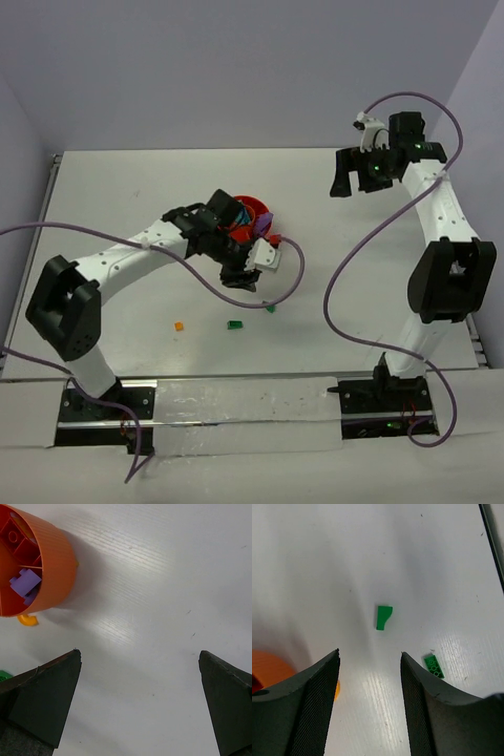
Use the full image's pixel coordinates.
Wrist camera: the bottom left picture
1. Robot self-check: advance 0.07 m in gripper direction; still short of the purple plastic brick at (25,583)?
Yep
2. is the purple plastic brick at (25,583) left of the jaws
Yep
